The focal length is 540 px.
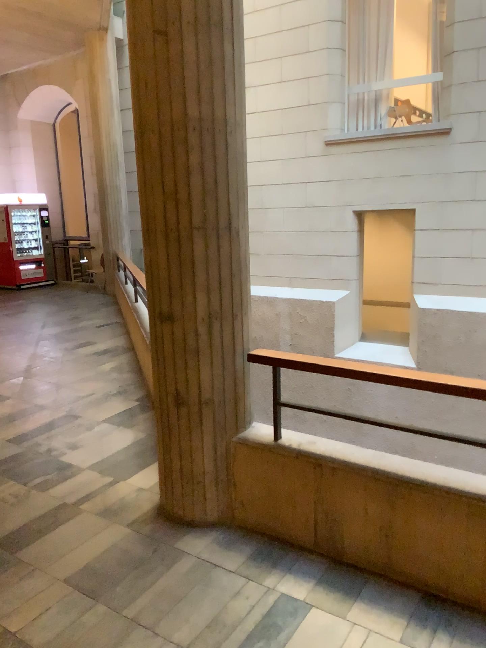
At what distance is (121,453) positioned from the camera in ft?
11.9

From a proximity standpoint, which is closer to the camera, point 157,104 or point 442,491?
point 442,491

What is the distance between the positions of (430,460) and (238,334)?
1.06 meters

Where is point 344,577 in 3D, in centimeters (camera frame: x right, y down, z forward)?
(45, 115, 237)

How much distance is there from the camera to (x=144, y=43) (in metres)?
2.37

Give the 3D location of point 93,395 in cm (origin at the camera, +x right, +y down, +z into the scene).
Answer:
(-131, 69, 476)

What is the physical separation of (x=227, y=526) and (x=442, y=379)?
1366 millimetres

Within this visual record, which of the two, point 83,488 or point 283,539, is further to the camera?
point 83,488

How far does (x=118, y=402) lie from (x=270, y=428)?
2181 mm

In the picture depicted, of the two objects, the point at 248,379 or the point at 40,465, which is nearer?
the point at 248,379

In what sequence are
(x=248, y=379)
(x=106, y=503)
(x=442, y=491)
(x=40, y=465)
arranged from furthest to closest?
(x=40, y=465), (x=106, y=503), (x=248, y=379), (x=442, y=491)

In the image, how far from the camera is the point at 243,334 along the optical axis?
274 cm

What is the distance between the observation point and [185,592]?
230cm

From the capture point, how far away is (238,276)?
2639mm

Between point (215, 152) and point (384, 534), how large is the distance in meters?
1.86

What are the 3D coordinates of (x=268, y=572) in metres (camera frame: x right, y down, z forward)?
(0.12, 1.15, 2.41)

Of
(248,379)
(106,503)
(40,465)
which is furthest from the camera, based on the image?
(40,465)

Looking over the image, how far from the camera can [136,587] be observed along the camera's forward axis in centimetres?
234

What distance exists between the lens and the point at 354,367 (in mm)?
2367

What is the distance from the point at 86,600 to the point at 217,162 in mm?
1988

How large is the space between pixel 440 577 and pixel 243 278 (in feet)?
5.20

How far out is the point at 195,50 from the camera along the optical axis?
2.33m

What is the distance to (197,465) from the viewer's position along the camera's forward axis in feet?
9.00
